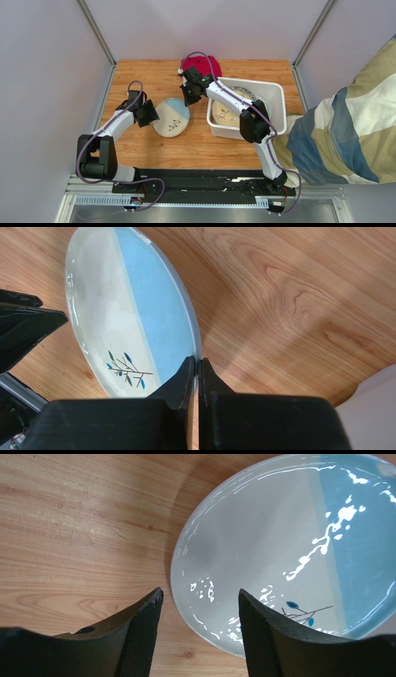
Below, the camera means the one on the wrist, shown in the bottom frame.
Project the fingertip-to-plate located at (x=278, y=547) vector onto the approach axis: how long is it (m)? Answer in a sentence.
The remaining forward travel before the fingers are even with the plate located at (x=278, y=547) is 0.057 m.
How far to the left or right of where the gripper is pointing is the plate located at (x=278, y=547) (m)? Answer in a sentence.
The side-to-side move that centers the gripper on the plate located at (x=278, y=547) is 0.075 m right.
